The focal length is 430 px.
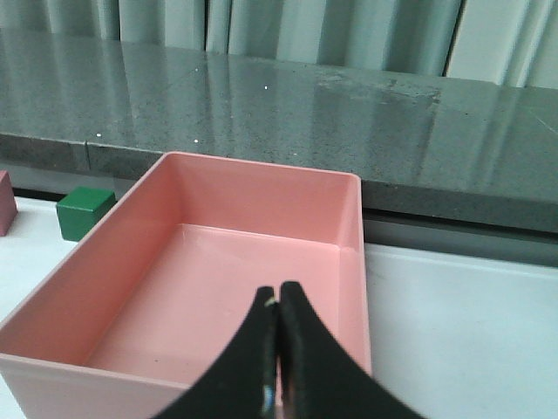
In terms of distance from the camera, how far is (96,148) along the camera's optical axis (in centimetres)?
54.5

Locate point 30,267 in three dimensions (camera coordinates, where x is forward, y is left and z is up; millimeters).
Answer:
(479, 272, -75)

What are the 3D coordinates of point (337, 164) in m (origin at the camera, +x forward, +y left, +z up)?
(0.552, -0.079, 0.045)

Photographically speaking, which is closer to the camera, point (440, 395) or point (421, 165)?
point (440, 395)

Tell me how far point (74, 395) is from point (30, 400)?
3.7 cm

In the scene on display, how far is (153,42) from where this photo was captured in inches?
43.27

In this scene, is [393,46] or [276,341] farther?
[393,46]

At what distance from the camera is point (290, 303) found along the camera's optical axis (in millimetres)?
99

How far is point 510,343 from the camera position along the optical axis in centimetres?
43.0

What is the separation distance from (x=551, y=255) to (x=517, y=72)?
62.6 centimetres

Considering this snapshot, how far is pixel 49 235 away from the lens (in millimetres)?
532

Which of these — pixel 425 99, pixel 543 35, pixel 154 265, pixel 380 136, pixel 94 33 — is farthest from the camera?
pixel 94 33

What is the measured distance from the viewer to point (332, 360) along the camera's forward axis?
0.076 metres

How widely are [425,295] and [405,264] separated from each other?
0.055m

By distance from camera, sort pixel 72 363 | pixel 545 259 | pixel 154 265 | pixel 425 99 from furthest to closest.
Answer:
pixel 425 99 → pixel 545 259 → pixel 154 265 → pixel 72 363

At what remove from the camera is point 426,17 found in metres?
1.013

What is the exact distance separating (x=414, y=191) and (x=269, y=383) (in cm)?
47.7

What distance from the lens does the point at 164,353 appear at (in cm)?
38.1

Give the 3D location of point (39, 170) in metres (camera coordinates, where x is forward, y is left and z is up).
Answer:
(0.576, 0.315, 0.038)

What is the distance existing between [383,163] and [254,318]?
0.497m

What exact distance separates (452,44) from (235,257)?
0.830 metres

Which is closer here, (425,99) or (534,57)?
(425,99)

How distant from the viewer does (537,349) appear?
1.397 feet
